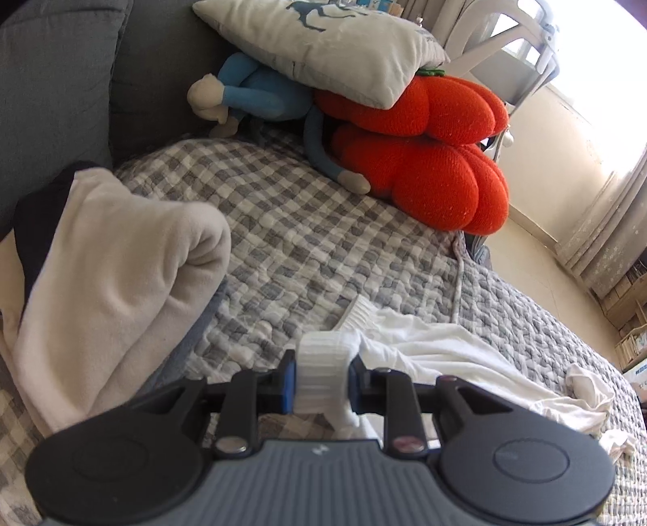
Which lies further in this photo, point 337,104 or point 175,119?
point 337,104

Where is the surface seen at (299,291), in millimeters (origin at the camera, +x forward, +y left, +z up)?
(299, 19, -6)

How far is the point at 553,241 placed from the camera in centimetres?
185.4

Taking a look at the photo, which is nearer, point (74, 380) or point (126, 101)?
point (74, 380)

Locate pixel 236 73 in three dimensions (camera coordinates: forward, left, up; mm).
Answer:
(384, 132, 338)

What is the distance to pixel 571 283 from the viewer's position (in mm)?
1664

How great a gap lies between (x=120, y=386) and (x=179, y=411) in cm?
11.6

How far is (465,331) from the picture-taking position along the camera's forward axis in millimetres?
304

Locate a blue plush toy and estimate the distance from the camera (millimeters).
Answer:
[251, 101], 370 millimeters

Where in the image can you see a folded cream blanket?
(109,279)

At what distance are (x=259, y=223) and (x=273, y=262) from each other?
54mm

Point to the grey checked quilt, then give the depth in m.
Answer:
(307,243), 0.340 m

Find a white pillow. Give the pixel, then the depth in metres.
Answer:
(332,41), 0.318 metres

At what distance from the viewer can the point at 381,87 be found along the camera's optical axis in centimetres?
32.3

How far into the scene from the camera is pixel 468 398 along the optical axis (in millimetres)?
82

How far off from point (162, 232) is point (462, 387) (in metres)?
0.17

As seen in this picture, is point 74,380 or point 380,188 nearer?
point 74,380

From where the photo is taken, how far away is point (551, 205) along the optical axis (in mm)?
1752

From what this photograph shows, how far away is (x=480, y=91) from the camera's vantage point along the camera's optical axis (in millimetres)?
398

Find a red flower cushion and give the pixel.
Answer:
(429,154)

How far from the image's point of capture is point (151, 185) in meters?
0.32

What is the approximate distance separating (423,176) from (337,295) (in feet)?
0.79

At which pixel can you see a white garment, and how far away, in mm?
(457, 356), 279 mm
